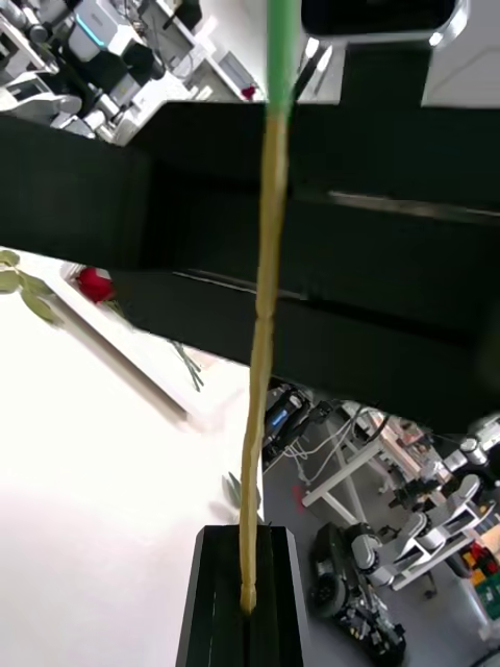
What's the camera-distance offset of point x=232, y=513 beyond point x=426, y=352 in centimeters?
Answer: 52.0cm.
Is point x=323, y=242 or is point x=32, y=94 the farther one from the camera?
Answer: That's point x=32, y=94.
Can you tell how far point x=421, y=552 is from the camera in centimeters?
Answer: About 209.3cm from the camera.
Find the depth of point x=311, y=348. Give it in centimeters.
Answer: The camera is 9.9cm from point x=311, y=348.
